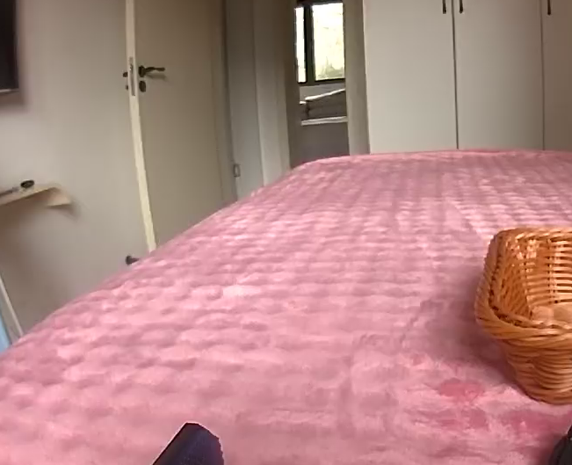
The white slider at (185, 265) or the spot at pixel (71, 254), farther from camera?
I can't find the white slider in this picture.
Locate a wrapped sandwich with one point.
I can't tell, because I don't see any wrapped sandwich.
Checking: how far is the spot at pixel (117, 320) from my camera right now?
Approximately 48.4cm.
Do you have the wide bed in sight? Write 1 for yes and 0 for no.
1
